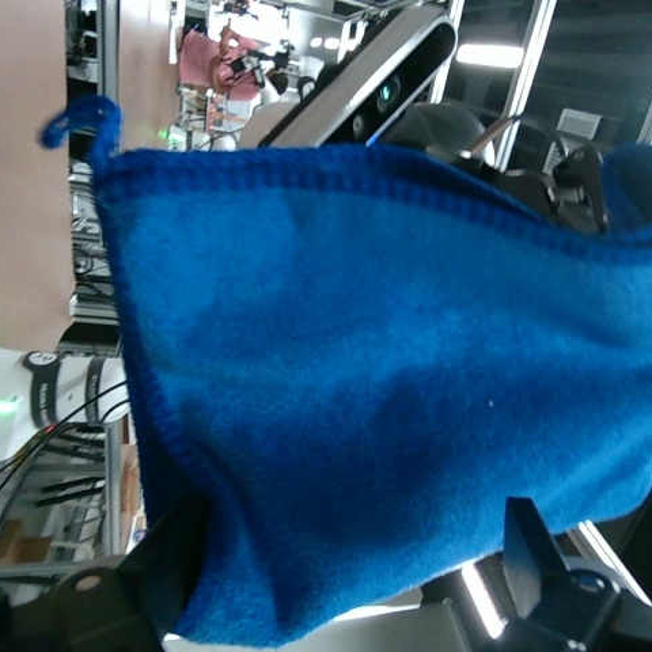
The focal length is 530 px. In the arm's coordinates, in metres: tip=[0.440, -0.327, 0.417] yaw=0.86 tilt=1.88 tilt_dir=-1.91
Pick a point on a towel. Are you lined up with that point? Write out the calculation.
Towel: pixel (375, 352)
Spot straight below the gripper: (356, 530)
Error right in the picture ~ 0.029 m
Error up in the picture ~ -0.050 m (measured in the arm's xy plane; from this camera angle, the point appears above the landing spot)
Picture right, in the arm's axes = (cos(yaw), sin(yaw)) = (cos(0.86), sin(0.86)) = (0.652, 0.758)
Picture up, in the arm's axes = (-sin(yaw), cos(yaw)) = (-0.758, 0.652)
Move = error right * picture right + error up * picture up = 0.029 * (0.652, 0.758) + (-0.050) * (-0.758, 0.652) = (0.057, -0.011) m
Goal = tip + move = (0.440, -0.327) + (0.057, -0.011) = (0.497, -0.338) m
Distance to move = sqrt(0.057**2 + (-0.011)**2) = 0.058 m
Lined up (within 0.02 m)? 0.058 >= 0.02, so no
